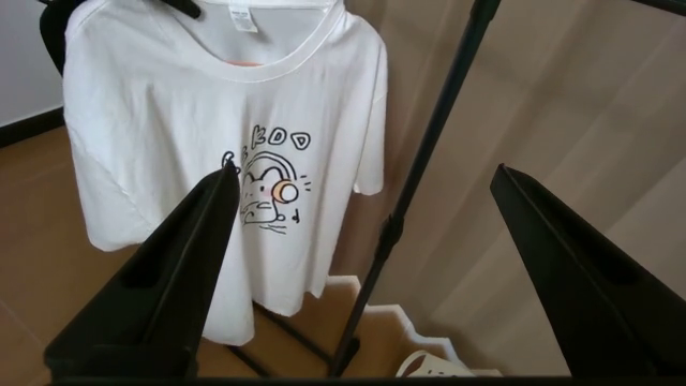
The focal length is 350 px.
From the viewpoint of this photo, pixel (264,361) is 110 cm away.
